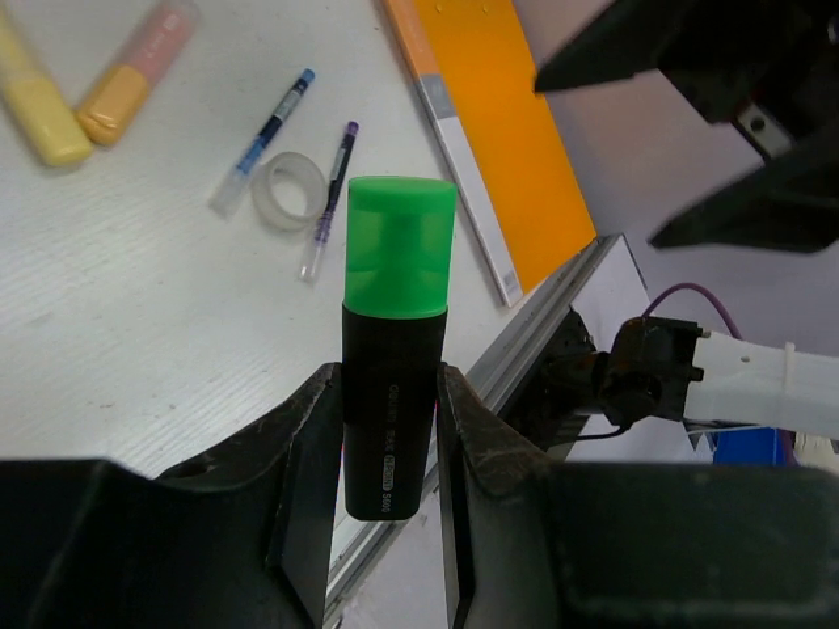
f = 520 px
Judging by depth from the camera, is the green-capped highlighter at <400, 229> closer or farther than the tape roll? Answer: closer
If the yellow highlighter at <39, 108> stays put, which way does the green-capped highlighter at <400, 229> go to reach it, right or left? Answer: left
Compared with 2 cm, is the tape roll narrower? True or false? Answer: false
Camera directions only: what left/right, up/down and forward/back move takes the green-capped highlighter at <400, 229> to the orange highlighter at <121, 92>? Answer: left: 16 cm; up: 11 cm; forward: 16 cm
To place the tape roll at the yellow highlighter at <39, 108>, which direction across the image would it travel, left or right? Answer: left
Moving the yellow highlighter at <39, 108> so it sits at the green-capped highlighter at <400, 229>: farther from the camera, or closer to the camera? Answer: closer
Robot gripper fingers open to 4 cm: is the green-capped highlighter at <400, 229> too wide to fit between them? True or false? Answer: false
